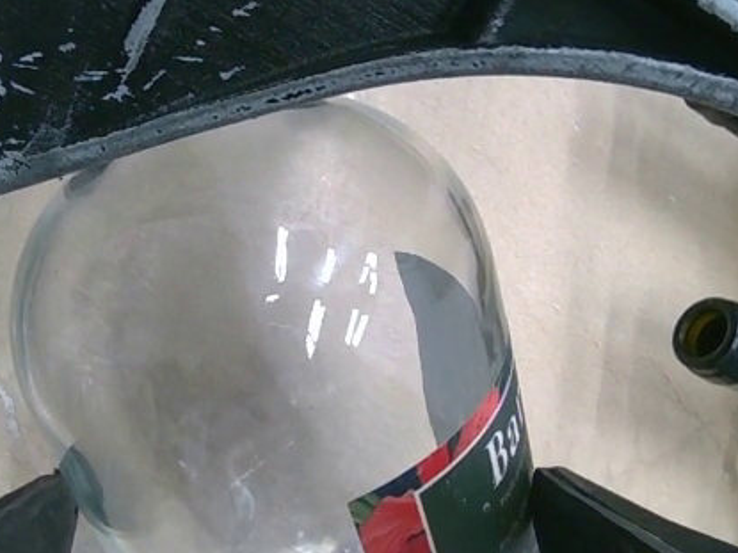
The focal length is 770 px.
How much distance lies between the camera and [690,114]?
1.153ft

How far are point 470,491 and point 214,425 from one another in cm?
4.4

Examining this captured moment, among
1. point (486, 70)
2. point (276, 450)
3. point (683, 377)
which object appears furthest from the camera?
point (683, 377)

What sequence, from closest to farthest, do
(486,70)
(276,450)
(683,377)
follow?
1. (486,70)
2. (276,450)
3. (683,377)

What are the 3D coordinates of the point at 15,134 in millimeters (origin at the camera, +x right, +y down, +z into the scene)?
(-51, -21, 108)

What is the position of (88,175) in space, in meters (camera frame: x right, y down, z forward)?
(-0.049, -0.017, 0.130)

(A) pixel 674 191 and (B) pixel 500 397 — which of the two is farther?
(A) pixel 674 191

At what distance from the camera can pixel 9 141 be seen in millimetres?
109

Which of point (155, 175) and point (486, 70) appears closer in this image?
point (486, 70)

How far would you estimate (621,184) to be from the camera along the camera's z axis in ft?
1.068

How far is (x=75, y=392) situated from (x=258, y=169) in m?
0.049

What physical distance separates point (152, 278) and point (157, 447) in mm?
28

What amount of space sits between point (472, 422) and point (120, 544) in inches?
2.56

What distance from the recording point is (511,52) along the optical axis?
0.100 m

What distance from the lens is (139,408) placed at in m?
0.125

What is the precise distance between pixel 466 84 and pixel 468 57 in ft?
0.652

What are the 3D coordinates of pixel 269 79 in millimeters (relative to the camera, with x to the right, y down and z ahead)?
(-14, -27, 106)

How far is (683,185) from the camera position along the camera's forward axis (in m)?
0.344

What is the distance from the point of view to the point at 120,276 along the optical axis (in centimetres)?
12.6

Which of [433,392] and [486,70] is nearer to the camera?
[486,70]

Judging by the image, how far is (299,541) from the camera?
124 millimetres

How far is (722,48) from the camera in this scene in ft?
0.329

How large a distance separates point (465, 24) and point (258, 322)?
0.178 feet
